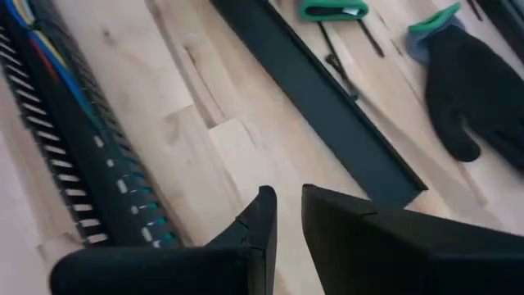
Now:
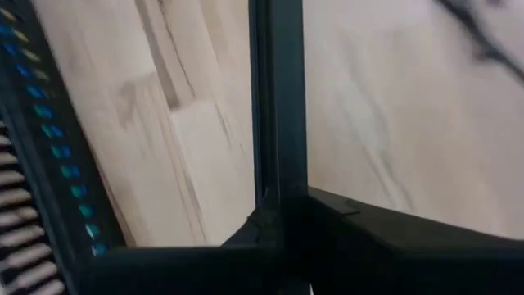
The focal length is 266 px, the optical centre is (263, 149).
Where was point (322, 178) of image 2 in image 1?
[318, 156]
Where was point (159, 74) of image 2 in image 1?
[196, 105]
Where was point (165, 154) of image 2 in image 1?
[208, 159]
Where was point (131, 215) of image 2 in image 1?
[183, 211]
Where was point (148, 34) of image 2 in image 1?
[186, 81]
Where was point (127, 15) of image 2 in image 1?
[168, 70]
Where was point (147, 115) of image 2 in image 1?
[190, 134]
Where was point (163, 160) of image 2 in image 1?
[206, 163]
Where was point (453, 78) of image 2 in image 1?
[373, 91]
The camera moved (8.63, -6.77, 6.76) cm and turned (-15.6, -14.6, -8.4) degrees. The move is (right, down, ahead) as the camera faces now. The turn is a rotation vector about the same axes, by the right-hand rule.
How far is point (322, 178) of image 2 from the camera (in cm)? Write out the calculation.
In image 1: (318, 156)
Lens distortion: small
Without the rotation = (318, 156) rotated by (15.6, 14.6, 8.4) degrees = (401, 94)
Shift in y = 94 - 178 = -84 px
Pixels from centre = 94 - 149 = -55 px
Depth = (focal length · move down - pixels from centre · move ahead) / shift = (266 · (-6.77) - (-55) · 6.76) / (-84) = (-1800.82 - (-371.8)) / (-84) = -1429.02 / (-84) = 17.0 cm
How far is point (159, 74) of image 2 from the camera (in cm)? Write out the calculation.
In image 1: (196, 105)
Lens distortion: small
Without the rotation = (196, 105) rotated by (15.6, 14.6, 8.4) degrees = (276, 22)
Shift in x = 276 - 159 = 117 px
Pixels from centre = 276 - 263 = 13 px
Depth = (focal length · move right - pixels from centre · move ahead) / shift = (266 · 8.63 - 13 · 6.76) / 117 = (2295.58 - 87.88) / 117 = 2207.7 / 117 = 18.9 cm
